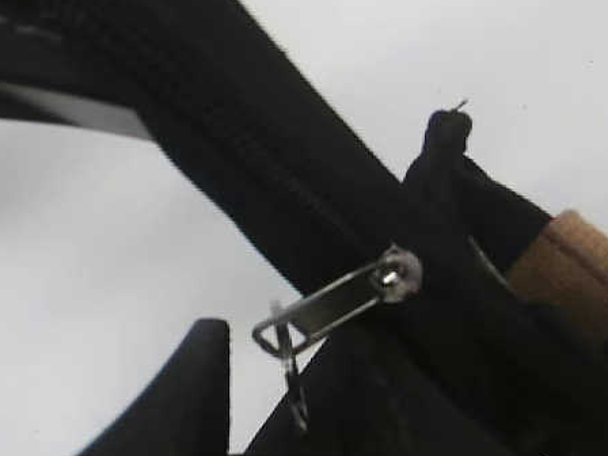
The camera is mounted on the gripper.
Depth of the silver zipper at pixel column 330, row 306 from the viewer? Reply in plain English.
Along the camera's viewing axis, the silver zipper at pixel column 330, row 306 is 111 mm out.
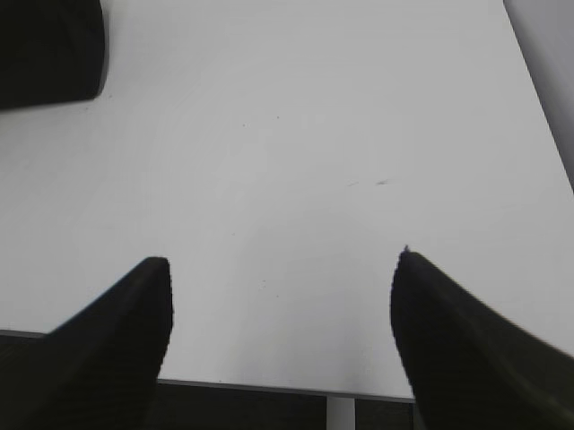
Depth of the bag at pixel column 50, row 50 from the viewer? Reply in plain English.
Along the camera's viewing axis, the bag at pixel column 50, row 50 is 391 mm out.
